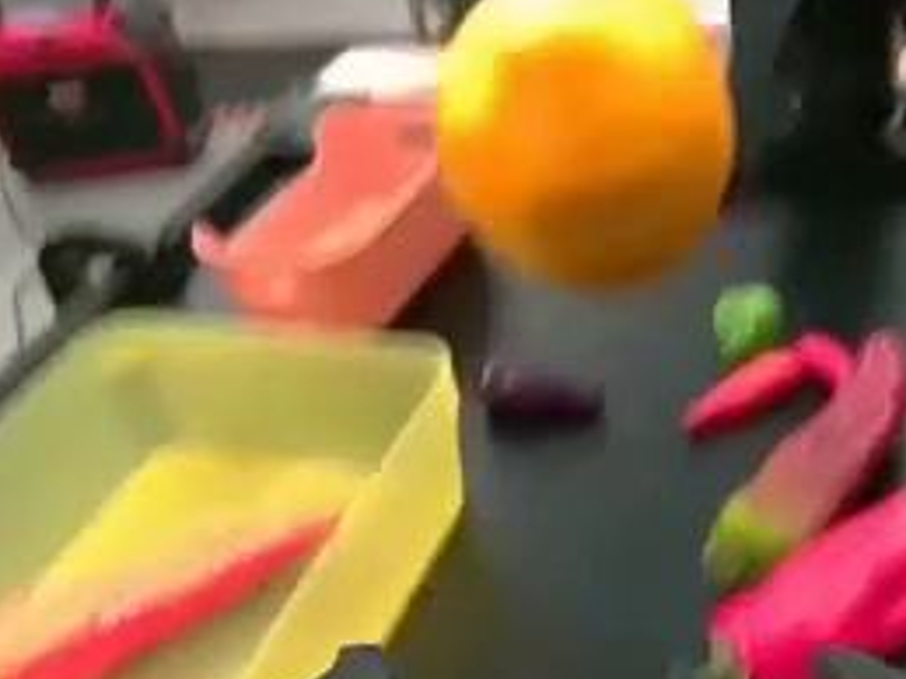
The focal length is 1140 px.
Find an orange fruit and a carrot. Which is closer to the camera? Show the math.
Orange fruit: at (582, 71), depth ≈ 19.0 cm
Carrot: at (47, 663), depth ≈ 41.3 cm
Compare the depths: 19.0 < 41.3
Closer to the camera: orange fruit
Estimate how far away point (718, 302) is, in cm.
49.9
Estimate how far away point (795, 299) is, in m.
0.531
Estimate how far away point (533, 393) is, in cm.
49.8
